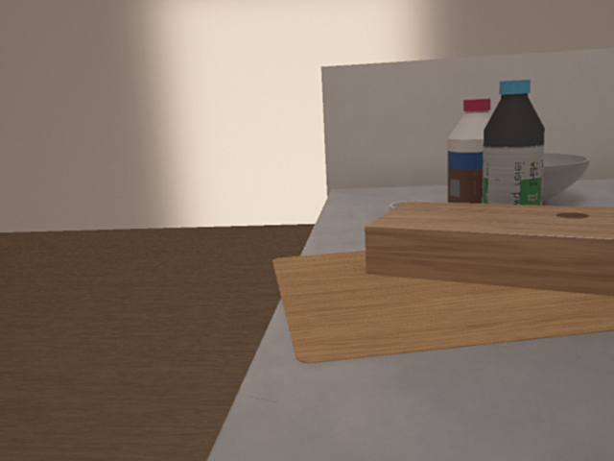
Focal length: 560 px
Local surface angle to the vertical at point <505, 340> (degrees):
86°
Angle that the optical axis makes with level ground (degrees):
13°
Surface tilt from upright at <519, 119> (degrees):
28°
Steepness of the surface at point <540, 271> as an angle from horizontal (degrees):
90°
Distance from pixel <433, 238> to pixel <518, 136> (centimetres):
17.2 centimetres
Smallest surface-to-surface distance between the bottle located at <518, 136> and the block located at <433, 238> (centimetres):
3.0 centimetres
